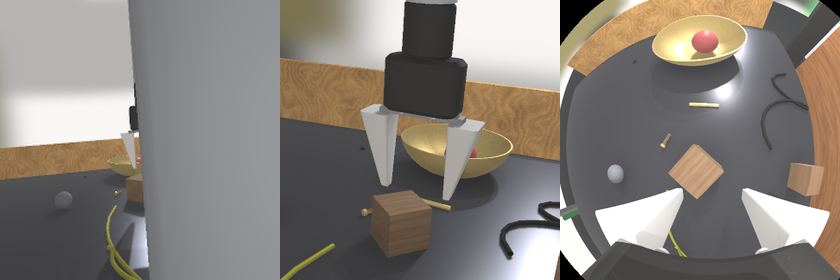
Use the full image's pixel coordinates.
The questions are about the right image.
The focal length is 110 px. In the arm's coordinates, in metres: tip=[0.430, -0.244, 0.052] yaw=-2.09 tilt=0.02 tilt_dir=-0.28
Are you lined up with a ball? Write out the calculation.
Ball: pixel (615, 174)
Where the gripper would land: (712, 177)
Error right in the picture ~ -0.193 m
Error up in the picture ~ -0.002 m
Picture right, in the arm's axes = (cos(yaw), sin(yaw)) = (cos(-2.09), sin(-2.09)) = (-0.496, -0.868)
Picture up, in the arm's axes = (-sin(yaw), cos(yaw)) = (0.868, -0.496)
Move = error right * picture right + error up * picture up = -0.193 * (-0.496, -0.868) + (-0.002) * (0.868, -0.496) = (0.094, 0.169) m
New position = tip + move = (0.430, -0.244) + (0.094, 0.169) = (0.524, -0.075) m
Length of the move = sqrt(0.094**2 + 0.169**2) = 0.193 m
Lined up (within 0.02 m)? 0.193 >= 0.02, so no
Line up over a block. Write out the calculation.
Block: pixel (696, 171)
Where the gripper would land: (712, 177)
Error right in the picture ~ -0.021 m
Error up in the picture ~ 0.020 m
Picture right, in the arm's axes = (cos(yaw), sin(yaw)) = (cos(-2.09), sin(-2.09)) = (-0.496, -0.868)
Picture up, in the arm's axes = (-sin(yaw), cos(yaw)) = (0.868, -0.496)
Move = error right * picture right + error up * picture up = -0.021 * (-0.496, -0.868) + 0.020 * (0.868, -0.496) = (0.028, 0.008) m
New position = tip + move = (0.430, -0.244) + (0.028, 0.008) = (0.458, -0.236) m
Length of the move = sqrt(0.028**2 + 0.008**2) = 0.029 m
Lined up before moving (within 0.02 m)? 0.029 >= 0.02, so no
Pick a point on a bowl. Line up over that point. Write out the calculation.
Bowl: pixel (683, 33)
Where the gripper would land: (712, 177)
Error right in the picture ~ -0.076 m
Error up in the picture ~ 0.341 m
Picture right, in the arm's axes = (cos(yaw), sin(yaw)) = (cos(-2.09), sin(-2.09)) = (-0.496, -0.868)
Picture up, in the arm's axes = (-sin(yaw), cos(yaw)) = (0.868, -0.496)
Move = error right * picture right + error up * picture up = -0.076 * (-0.496, -0.868) + 0.341 * (0.868, -0.496) = (0.334, -0.103) m
New position = tip + move = (0.430, -0.244) + (0.334, -0.103) = (0.764, -0.347) m
Length of the move = sqrt(0.334**2 + (-0.103)**2) = 0.350 m
Lined up before moving (within 0.02 m)? 0.350 >= 0.02, so no
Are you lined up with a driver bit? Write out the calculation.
Driver bit: pixel (704, 105)
Where the gripper would land: (712, 177)
Error right in the picture ~ -0.016 m
Error up in the picture ~ 0.126 m
Picture right, in the arm's axes = (cos(yaw), sin(yaw)) = (cos(-2.09), sin(-2.09)) = (-0.496, -0.868)
Picture up, in the arm's axes = (-sin(yaw), cos(yaw)) = (0.868, -0.496)
Move = error right * picture right + error up * picture up = -0.016 * (-0.496, -0.868) + 0.126 * (0.868, -0.496) = (0.117, -0.049) m
New position = tip + move = (0.430, -0.244) + (0.117, -0.049) = (0.547, -0.293) m
Length of the move = sqrt(0.117**2 + (-0.049)**2) = 0.127 m
Lined up (within 0.02 m)? 0.127 >= 0.02, so no
